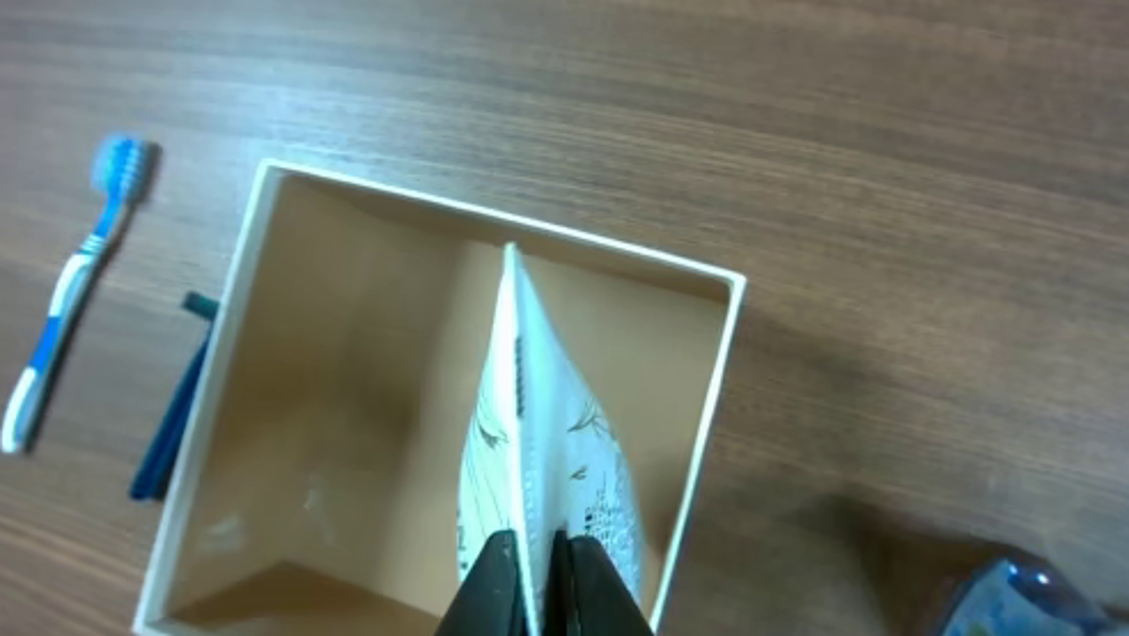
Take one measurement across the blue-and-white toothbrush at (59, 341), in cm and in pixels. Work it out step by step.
True span ≈ 18.4 cm
Edges: (21, 450), (131, 139)
Span in pixels = √((131 - 21)² + (450 - 139)²) = 330 px
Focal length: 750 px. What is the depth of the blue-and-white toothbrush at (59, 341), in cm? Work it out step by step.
Distance = focal length × true span / span in pixels = 750 × 18.4 / 330 = 41.8 cm
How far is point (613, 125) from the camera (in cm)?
36.3
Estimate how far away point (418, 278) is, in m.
0.37
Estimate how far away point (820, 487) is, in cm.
32.9
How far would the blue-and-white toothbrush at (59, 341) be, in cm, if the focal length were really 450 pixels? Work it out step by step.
Distance = focal length × true span / span in pixels = 450 × 18.4 / 330 = 25.1 cm
